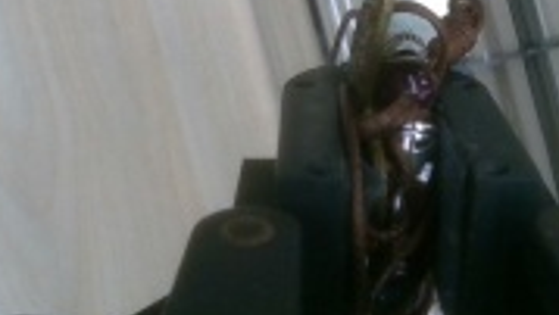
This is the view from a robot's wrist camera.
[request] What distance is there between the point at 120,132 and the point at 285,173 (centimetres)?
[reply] About 14 centimeters.
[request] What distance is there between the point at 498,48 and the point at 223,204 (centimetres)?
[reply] About 10 centimeters.
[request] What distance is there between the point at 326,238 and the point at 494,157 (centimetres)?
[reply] About 2 centimeters.
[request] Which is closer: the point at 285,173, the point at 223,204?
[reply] The point at 285,173.
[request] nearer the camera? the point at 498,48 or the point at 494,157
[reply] The point at 494,157.
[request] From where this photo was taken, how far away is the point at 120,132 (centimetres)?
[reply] About 21 centimeters.
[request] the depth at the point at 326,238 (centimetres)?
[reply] About 8 centimeters.
